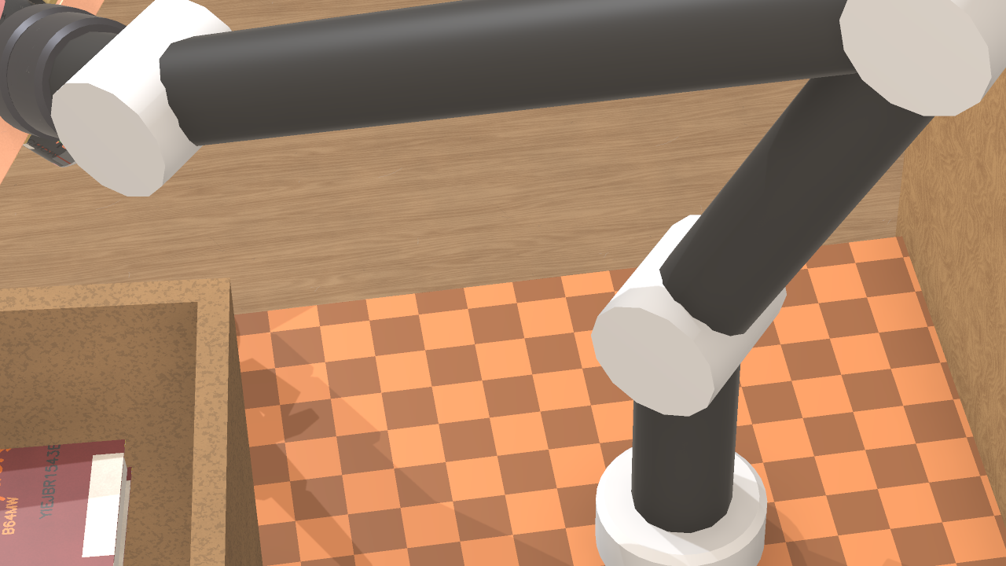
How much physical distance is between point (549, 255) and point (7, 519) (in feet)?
4.587

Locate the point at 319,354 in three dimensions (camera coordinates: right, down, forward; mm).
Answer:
(-97, 38, 1561)

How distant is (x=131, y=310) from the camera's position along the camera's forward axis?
128.3cm

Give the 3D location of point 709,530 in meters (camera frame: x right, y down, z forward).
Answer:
(0.100, 0.120, 1.426)

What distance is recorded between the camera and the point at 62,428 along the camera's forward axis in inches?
52.53

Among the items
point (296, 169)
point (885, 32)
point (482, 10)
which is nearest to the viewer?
point (885, 32)

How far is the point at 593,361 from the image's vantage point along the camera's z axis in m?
1.554

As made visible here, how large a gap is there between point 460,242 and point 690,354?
135.3 cm

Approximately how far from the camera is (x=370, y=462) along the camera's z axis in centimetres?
150.6

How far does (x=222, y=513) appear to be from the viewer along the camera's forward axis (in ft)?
3.922

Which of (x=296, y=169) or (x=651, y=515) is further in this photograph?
(x=296, y=169)

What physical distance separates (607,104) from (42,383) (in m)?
1.522

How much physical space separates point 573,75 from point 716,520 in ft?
1.003

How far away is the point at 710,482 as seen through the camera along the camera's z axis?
1.403 m

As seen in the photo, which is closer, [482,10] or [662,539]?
[482,10]

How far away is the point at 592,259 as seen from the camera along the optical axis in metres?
2.642

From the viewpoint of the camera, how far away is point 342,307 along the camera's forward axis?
5.200 feet

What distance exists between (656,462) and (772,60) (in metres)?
0.290

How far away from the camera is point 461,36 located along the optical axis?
1233 mm

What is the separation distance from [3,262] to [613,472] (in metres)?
1.305

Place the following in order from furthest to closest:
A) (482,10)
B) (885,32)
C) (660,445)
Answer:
(660,445) > (482,10) > (885,32)

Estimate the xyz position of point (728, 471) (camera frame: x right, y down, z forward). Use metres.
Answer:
(0.108, 0.090, 1.410)
